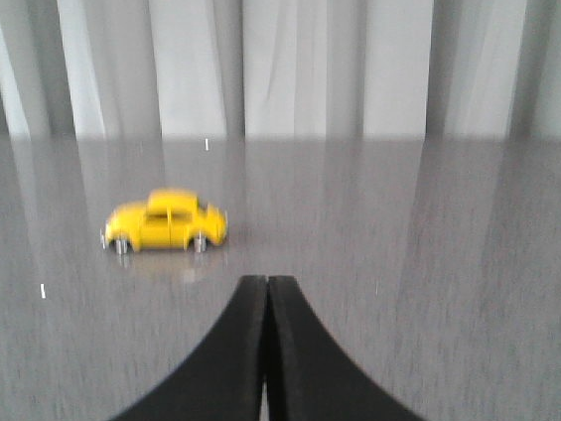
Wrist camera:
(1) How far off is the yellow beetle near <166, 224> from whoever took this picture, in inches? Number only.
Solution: 17
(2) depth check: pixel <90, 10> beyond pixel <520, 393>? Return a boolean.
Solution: true
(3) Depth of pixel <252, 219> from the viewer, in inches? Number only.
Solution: 19
